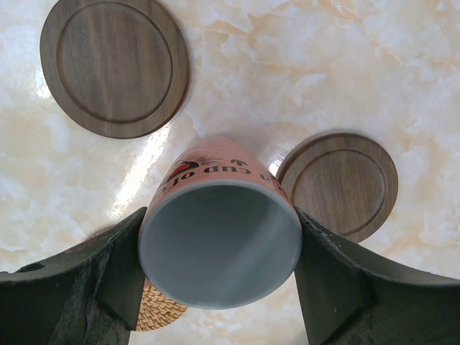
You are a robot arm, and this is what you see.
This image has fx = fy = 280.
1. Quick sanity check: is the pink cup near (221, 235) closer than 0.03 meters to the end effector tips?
yes
